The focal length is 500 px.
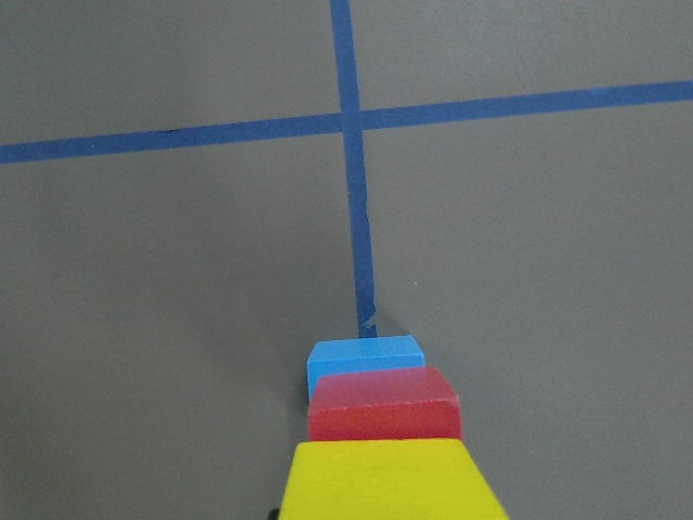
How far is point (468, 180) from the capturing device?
257 millimetres

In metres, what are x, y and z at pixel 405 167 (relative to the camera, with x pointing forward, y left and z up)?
(0.258, -0.030, 0.049)

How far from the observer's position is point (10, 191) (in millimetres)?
266

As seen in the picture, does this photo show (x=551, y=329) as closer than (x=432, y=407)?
No

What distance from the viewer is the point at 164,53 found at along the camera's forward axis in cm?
26.2

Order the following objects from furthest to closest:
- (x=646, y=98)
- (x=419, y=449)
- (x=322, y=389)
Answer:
(x=646, y=98)
(x=322, y=389)
(x=419, y=449)

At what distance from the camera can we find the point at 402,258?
25.9 centimetres

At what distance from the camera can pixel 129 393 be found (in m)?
0.266

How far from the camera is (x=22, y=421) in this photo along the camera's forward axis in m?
0.268

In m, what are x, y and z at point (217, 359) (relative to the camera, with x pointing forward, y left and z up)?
(0.264, 0.068, -0.051)

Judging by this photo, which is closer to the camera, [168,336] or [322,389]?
[322,389]

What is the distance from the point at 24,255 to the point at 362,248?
0.180 m

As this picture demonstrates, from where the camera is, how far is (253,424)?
0.264 meters

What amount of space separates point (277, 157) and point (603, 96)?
16.9 cm

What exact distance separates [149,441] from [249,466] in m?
0.055

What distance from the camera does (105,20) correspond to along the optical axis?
0.262m

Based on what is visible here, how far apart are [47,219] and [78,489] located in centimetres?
14.5

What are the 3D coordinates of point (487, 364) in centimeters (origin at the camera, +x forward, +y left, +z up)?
(25.9, -7.3, -5.3)

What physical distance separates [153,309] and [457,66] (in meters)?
0.202

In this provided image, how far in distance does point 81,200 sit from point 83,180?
0.011m

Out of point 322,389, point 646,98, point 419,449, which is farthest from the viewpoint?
point 646,98

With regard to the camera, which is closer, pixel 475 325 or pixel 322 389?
pixel 322 389

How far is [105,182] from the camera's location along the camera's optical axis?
0.264m
